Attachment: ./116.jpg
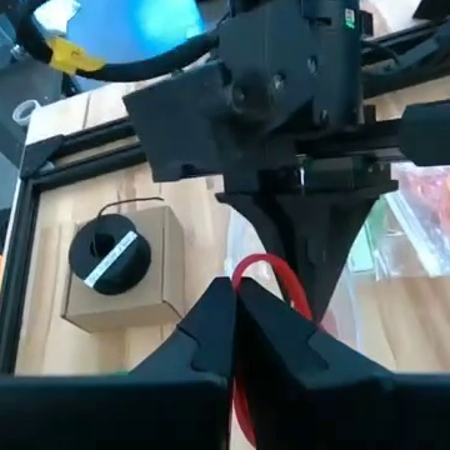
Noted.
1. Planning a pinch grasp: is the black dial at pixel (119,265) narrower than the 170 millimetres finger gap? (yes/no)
Yes.
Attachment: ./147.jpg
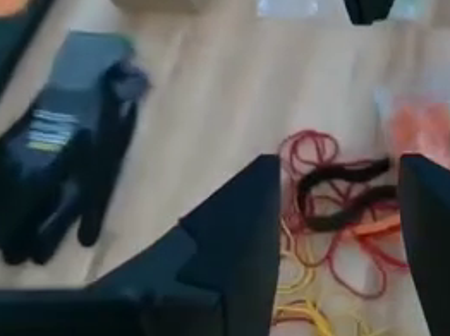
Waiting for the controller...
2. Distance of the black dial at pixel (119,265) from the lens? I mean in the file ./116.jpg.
~345 millimetres.
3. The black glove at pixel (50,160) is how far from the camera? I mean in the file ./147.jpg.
~492 millimetres.
